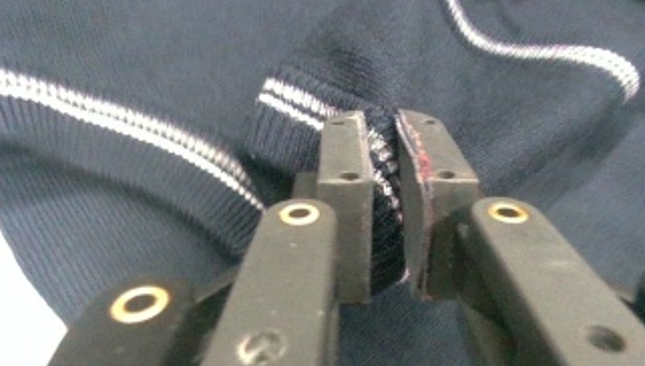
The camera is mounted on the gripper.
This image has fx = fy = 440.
(1) The surface at (256, 274) and the sweater at (129, 57): which one is nearer to the camera?
Solution: Should be the surface at (256, 274).
(2) The surface at (402, 202) is how far from the camera?
Solution: Roughly 108 mm.
(3) Check whether the distance from the camera to the surface at (65, 19) is below 270 mm.
Solution: yes
